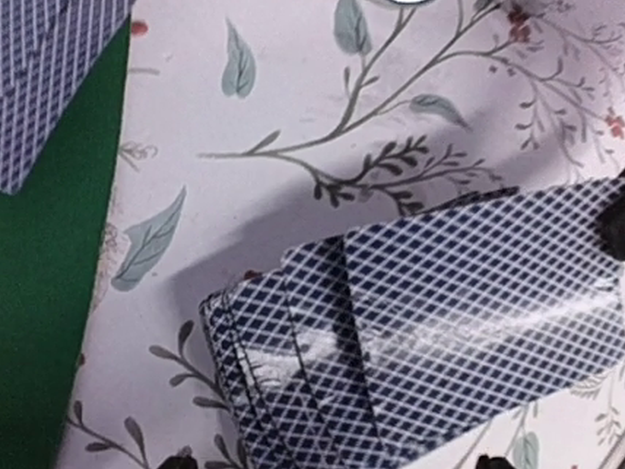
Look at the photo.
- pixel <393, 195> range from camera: 15.7 cm.
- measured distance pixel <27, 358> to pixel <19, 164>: 4.7 cm.
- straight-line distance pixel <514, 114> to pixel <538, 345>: 10.1 cm.
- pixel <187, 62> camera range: 13.7 cm.
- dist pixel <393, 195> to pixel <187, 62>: 7.6 cm.
